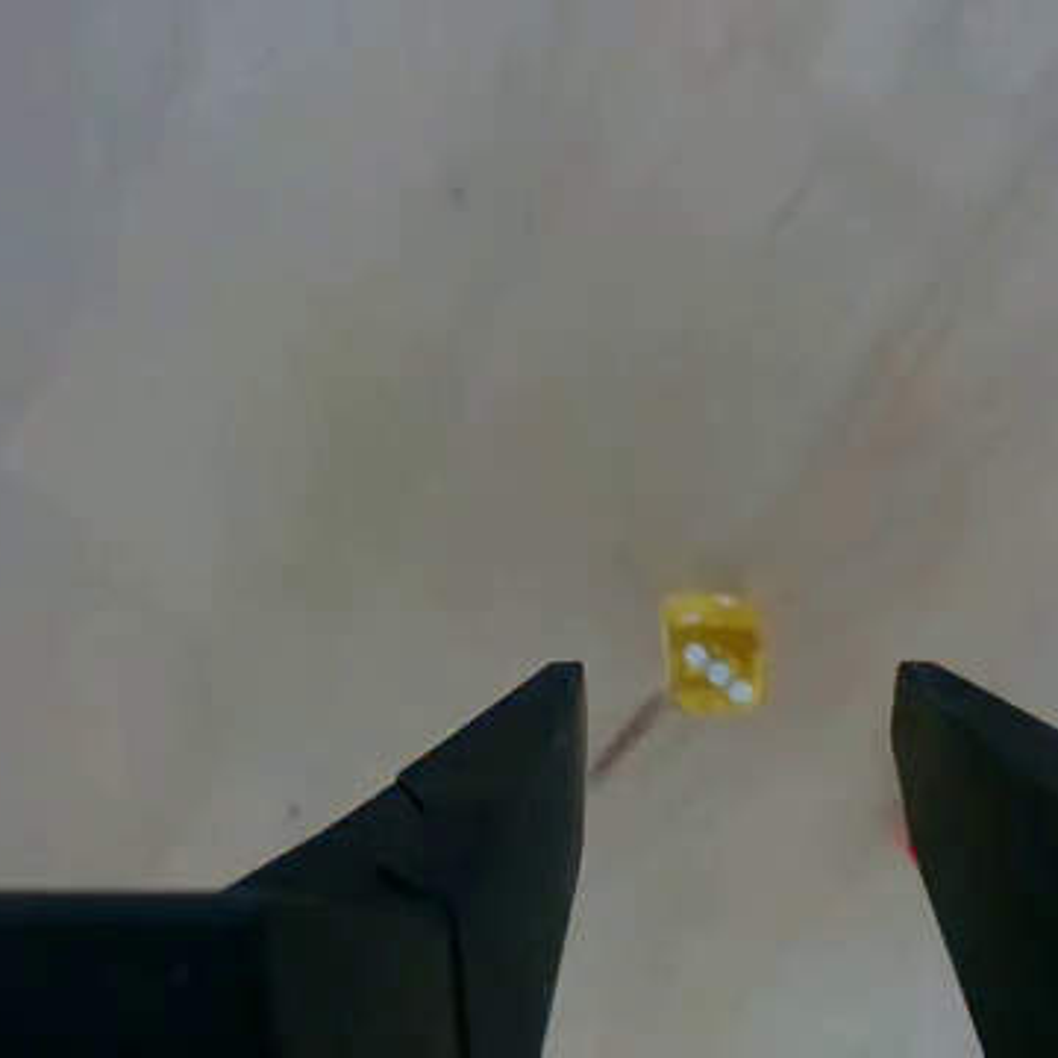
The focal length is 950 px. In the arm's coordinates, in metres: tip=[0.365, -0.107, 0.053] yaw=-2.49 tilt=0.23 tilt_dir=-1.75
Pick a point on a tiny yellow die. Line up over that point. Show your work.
Tiny yellow die: pixel (709, 621)
Going straight down, the gripper lands at: (646, 581)
Offset right in the picture ≈ 0.008 m
Offset up in the picture ≈ -0.003 m
Picture right, in the arm's axes = (cos(yaw), sin(yaw)) = (cos(-2.49), sin(-2.49)) = (-0.795, -0.606)
Picture up, in the arm's axes = (-sin(yaw), cos(yaw)) = (0.606, -0.795)
Move = offset right × picture right + offset up × picture up = 0.008 × (-0.795, -0.606) + (-0.003) × (0.606, -0.795) = (-0.008, -0.002) m
New position = tip + move = (0.365, -0.107) + (-0.008, -0.002) = (0.357, -0.109) m
Distance to move = √((-0.008)² + (-0.002)²) = 0.008 m
Already lined up (within 0.02 m)? 0.008 < 0.02, so yes
